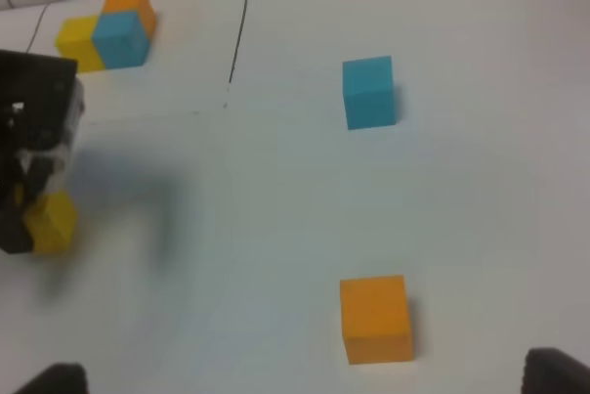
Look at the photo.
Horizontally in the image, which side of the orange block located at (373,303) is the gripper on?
Left.
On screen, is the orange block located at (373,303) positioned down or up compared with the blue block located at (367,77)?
Down.
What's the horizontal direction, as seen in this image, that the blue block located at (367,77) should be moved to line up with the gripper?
Left.
